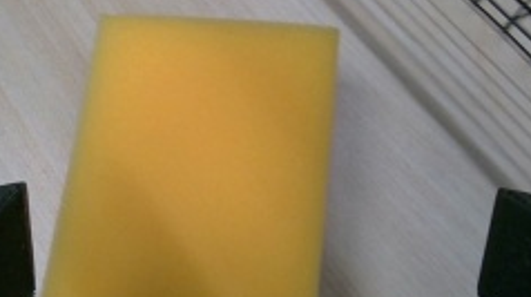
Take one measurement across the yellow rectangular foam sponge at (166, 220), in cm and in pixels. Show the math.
Real size ~ 6.8 cm
Edges: (60, 212), (322, 233)
Size in the image = sqrt((322 - 60)**2 + (233 - 212)**2) = 263 px
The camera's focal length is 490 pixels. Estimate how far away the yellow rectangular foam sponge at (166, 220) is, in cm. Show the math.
Distance = focal length * real size / size in the image = 490 * 6.8 / 263 = 12.7 cm
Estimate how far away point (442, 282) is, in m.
0.143
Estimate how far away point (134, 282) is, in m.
0.122
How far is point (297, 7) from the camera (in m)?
0.172
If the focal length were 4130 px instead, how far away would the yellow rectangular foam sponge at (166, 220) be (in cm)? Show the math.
Distance = focal length * real size / size in the image = 4130 * 6.8 / 263 = 106.8 cm
